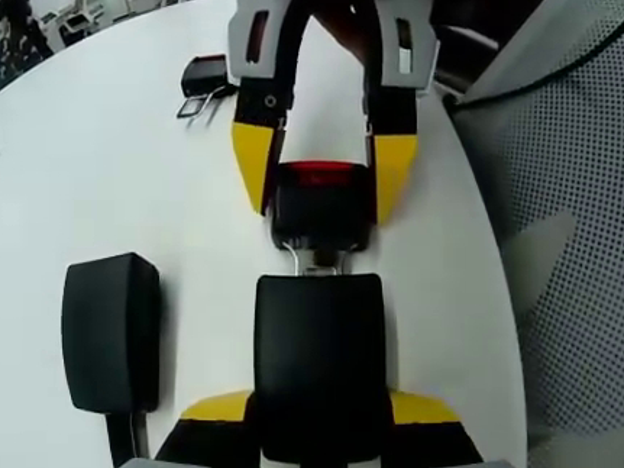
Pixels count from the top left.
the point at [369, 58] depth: 12.4 centimeters.
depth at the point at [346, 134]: 20.1 centimeters.
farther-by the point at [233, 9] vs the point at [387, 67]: 26.7 centimeters.
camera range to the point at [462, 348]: 12.7 centimeters.
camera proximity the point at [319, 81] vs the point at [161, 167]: The point at [161, 167].
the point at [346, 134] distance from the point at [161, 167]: 13.1 centimeters.
